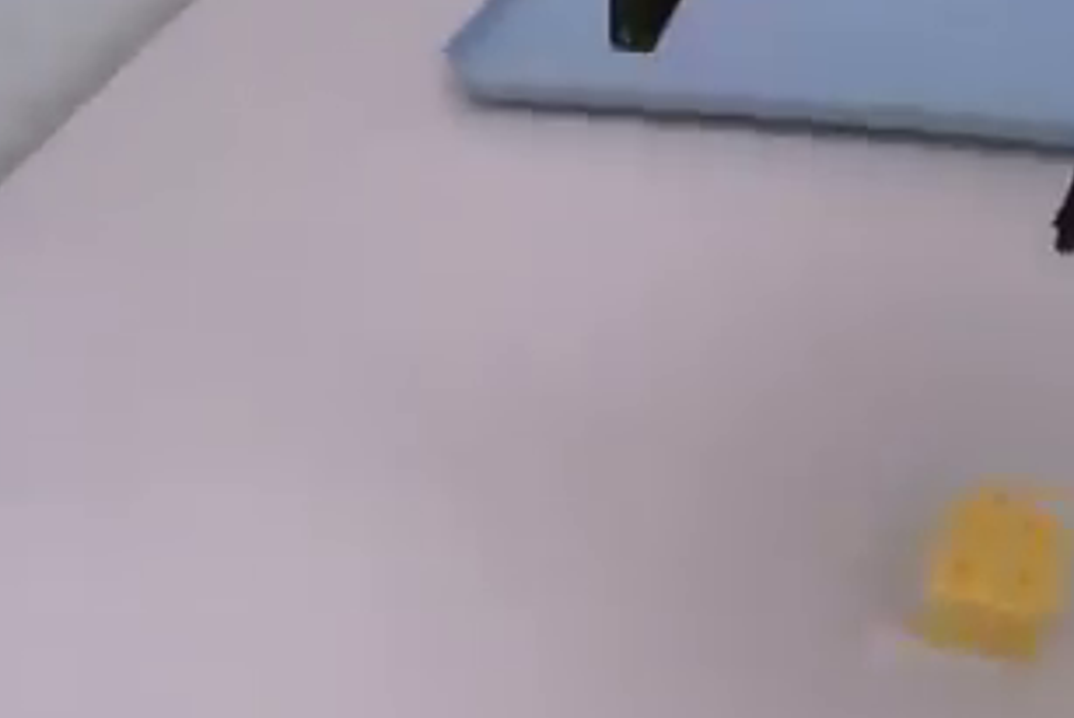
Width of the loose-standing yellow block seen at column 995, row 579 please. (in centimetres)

3.5 centimeters

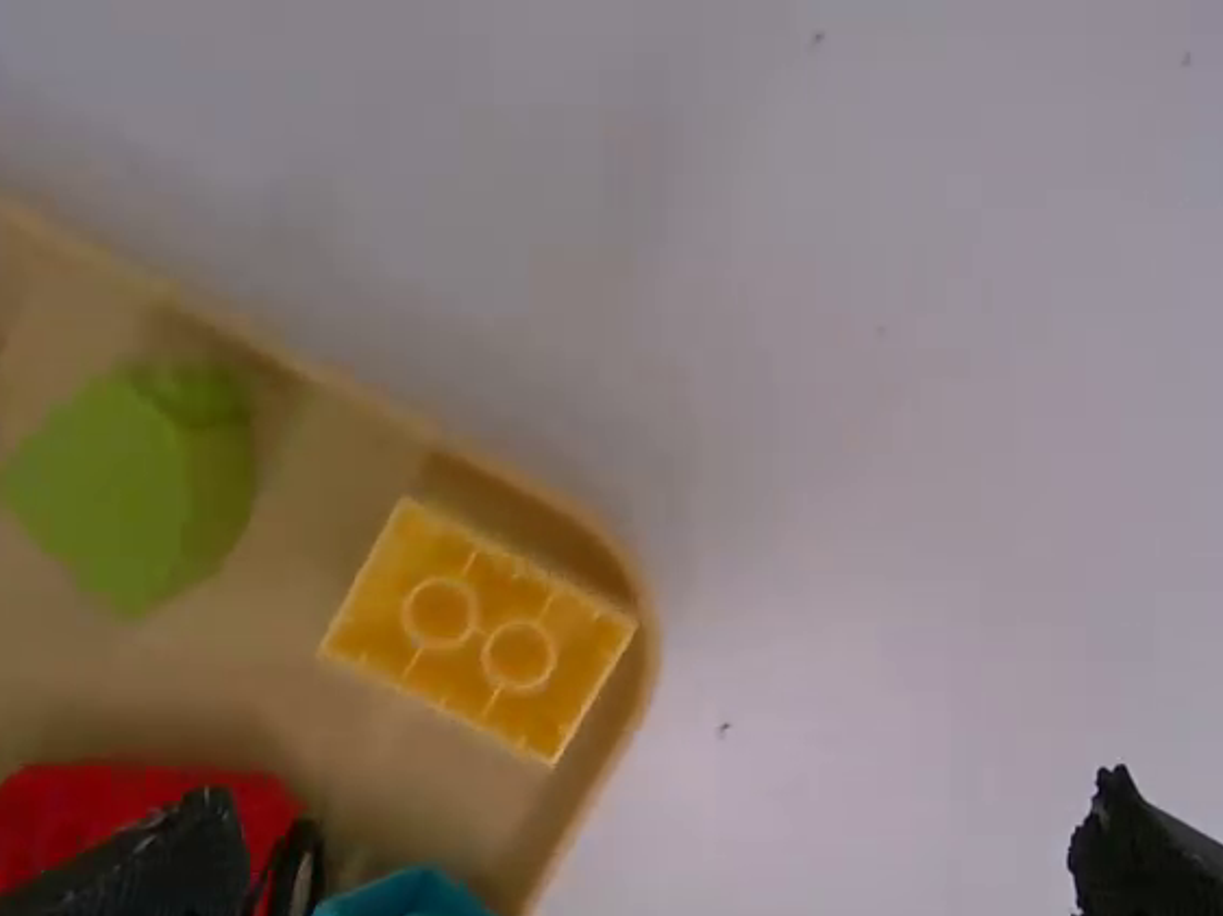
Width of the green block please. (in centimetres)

4.3 centimeters

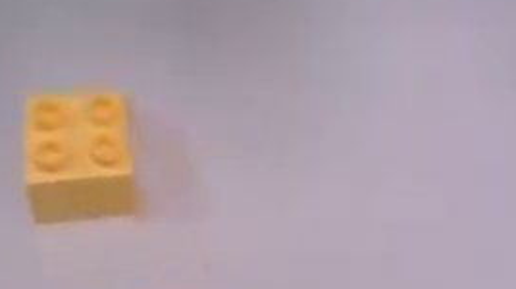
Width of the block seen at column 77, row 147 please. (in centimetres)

3.2 centimeters

